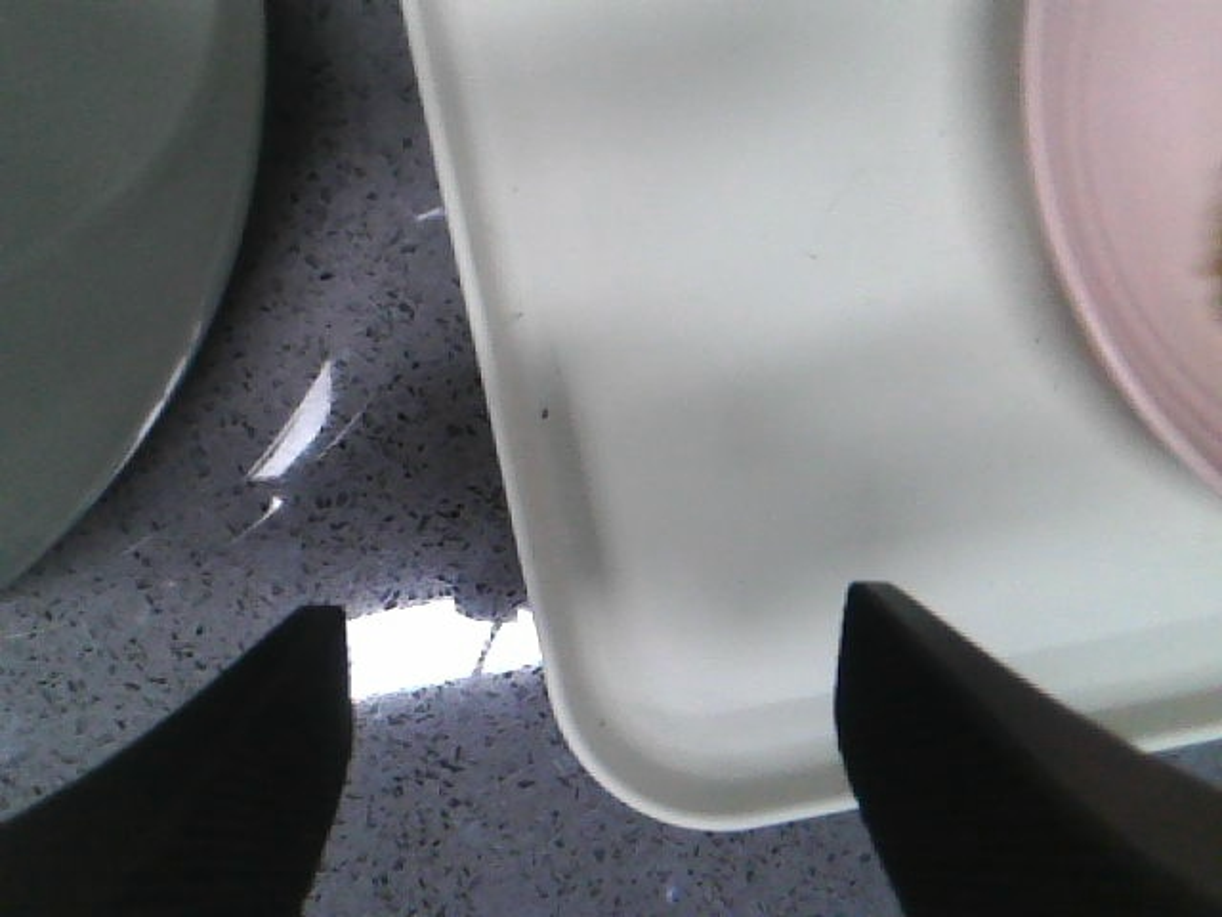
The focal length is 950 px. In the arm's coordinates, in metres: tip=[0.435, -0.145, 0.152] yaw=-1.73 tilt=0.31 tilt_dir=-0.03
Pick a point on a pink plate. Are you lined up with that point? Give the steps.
Pink plate: pixel (1121, 75)
Spot straight below the gripper: (598, 542)
Gap right in the picture ≈ 0.099 m
Gap up in the picture ≈ 0.092 m
Picture right, in the arm's axes = (cos(yaw), sin(yaw)) = (cos(-1.73), sin(-1.73)) = (-0.159, -0.987)
Picture up, in the arm's axes = (-sin(yaw), cos(yaw)) = (0.987, -0.159)
Move = gap right × picture right + gap up × picture up = 0.099 × (-0.159, -0.987) + 0.092 × (0.987, -0.159) = (0.075, -0.112) m
Goal = tip + move = (0.435, -0.145) + (0.075, -0.112) = (0.510, -0.257) m
Length of the move = √(0.075² + (-0.112)²) = 0.135 m
Lined up (within 0.02 m)? 0.135 ≥ 0.02, so no
